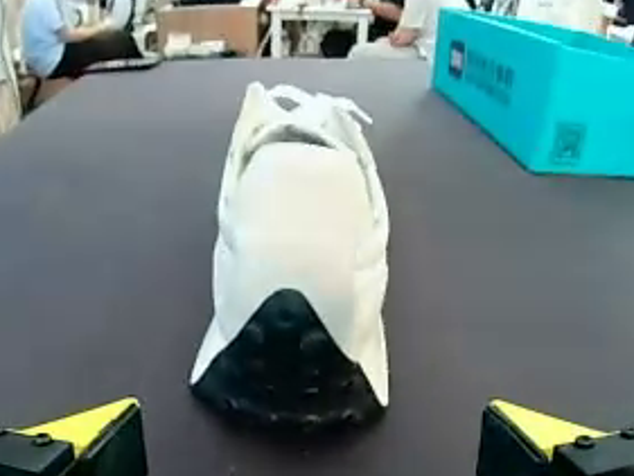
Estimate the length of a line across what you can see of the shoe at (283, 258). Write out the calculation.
Real span ≈ 6.8 cm
Endpoints: (214, 247), (386, 275)
Apparent span = sqrt((386 - 214)^2 + (275 - 247)^2) = 174 px
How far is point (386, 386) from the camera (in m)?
0.214
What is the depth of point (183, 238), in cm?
33.3
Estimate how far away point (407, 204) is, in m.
0.391
